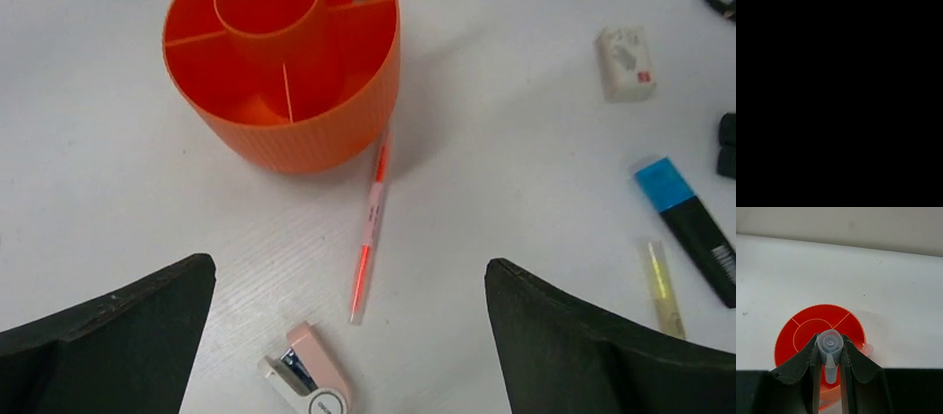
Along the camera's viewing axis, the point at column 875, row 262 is 20.2 inches out.
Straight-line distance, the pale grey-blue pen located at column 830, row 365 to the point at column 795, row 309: 14.4 inches.
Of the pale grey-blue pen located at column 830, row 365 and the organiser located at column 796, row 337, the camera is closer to the pale grey-blue pen.
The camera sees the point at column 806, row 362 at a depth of 3.5 inches.
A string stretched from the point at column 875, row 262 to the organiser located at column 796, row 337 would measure 12.3 inches.
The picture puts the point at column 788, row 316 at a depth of 18.5 inches.
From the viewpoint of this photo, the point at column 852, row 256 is 21.2 inches away.
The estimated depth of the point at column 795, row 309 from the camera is 18.8 inches.
